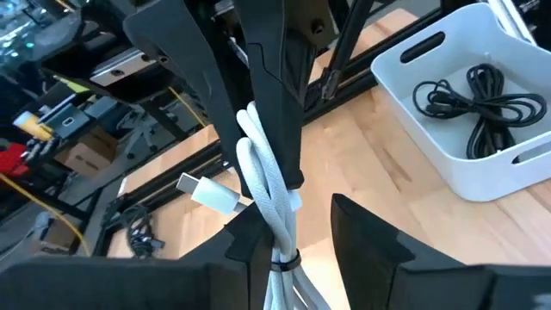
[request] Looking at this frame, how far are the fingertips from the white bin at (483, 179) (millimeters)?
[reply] 200 mm
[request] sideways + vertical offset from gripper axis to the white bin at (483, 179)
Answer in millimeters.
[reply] right: 160 mm, down: 39 mm
